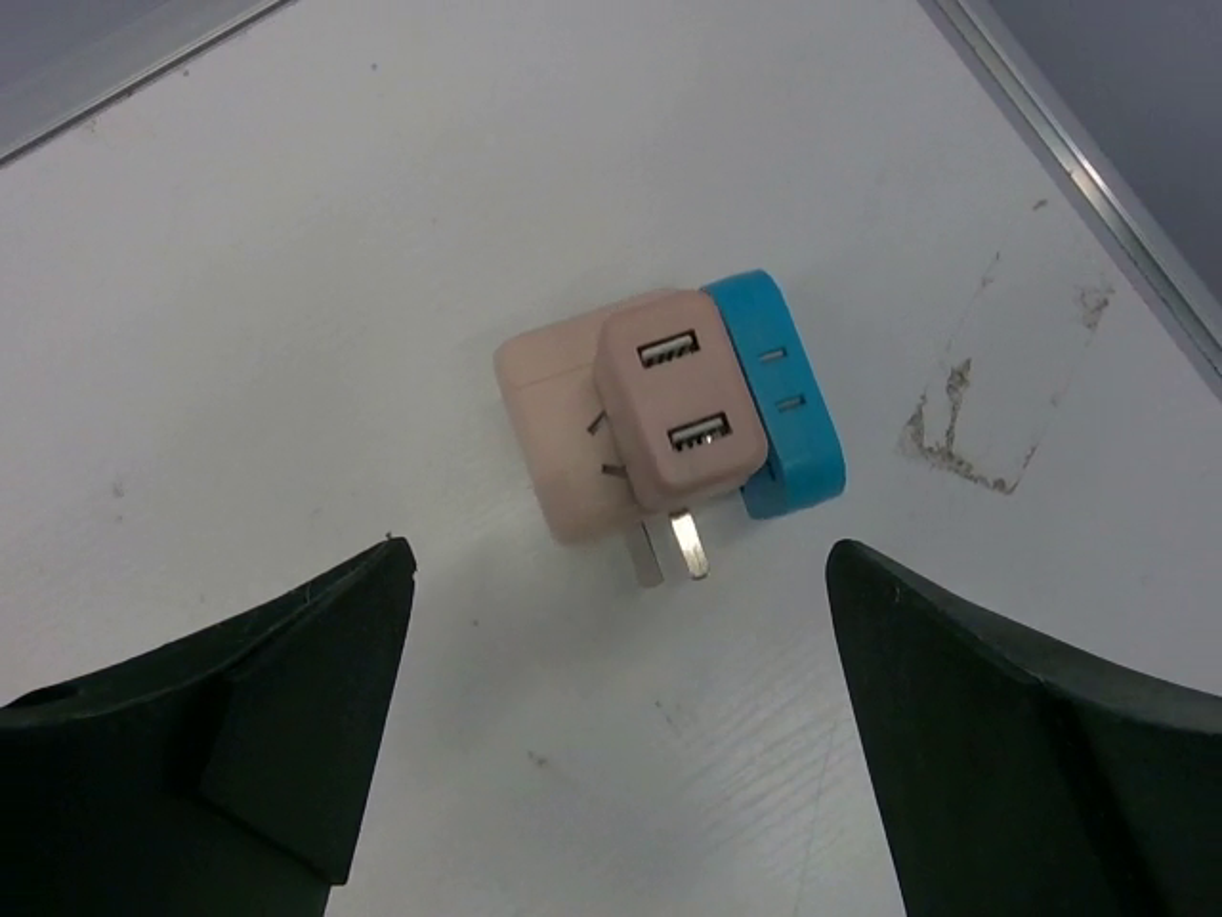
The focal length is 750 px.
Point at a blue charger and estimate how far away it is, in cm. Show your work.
Location: (799, 476)
Edge pixels: (751, 271), (799, 509)
Apparent span = √((799 − 751)² + (509 − 271)²) = 243 px
Physical span ≈ 6.2 cm
Distance = focal length × physical span ÷ apparent span = 750 × 6.2 ÷ 243 = 19.1 cm
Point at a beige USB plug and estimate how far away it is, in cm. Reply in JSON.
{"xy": [631, 405], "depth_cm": 15.1}
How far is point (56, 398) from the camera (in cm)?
24.3
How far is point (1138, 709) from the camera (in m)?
0.067
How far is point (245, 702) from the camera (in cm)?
8.5
